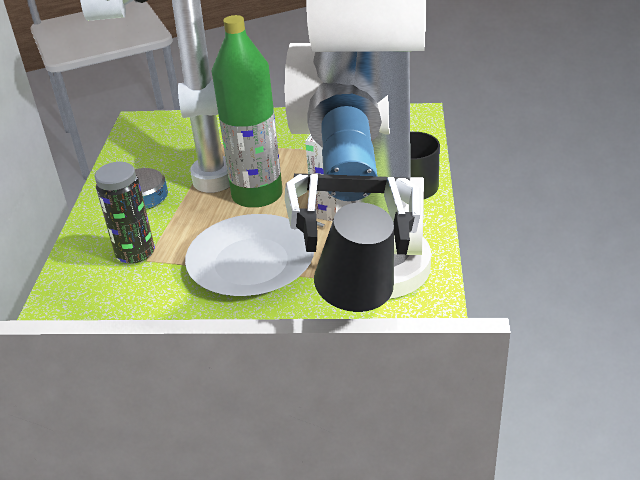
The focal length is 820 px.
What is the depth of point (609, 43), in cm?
361.3
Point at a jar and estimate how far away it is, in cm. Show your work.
Position in the image: (124, 212)
Opposite edges: (112, 163), (136, 262)
Apparent size = √((136 - 112)² + (262 - 163)²) = 102 px
True size ≈ 15.8 cm
Depth = focal length × true size / apparent size = 820 × 15.8 / 102 = 127.0 cm
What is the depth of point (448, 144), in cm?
304.8
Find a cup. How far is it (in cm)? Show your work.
Position in the image: (357, 259)
Opposite edges: (354, 203), (354, 311)
Apparent size = 311 - 203 = 108 px
True size ≈ 10.3 cm
Depth = focal length × true size / apparent size = 820 × 10.3 / 108 = 78.2 cm
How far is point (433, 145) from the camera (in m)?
1.362
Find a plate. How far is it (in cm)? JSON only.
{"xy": [247, 255], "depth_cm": 126.4}
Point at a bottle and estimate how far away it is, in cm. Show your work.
Position in the image: (246, 118)
Opposite edges: (233, 15), (257, 206)
Apparent size = √((257 - 233)² + (206 - 15)²) = 193 px
True size ≈ 31.6 cm
Depth = focal length × true size / apparent size = 820 × 31.6 / 193 = 134.3 cm
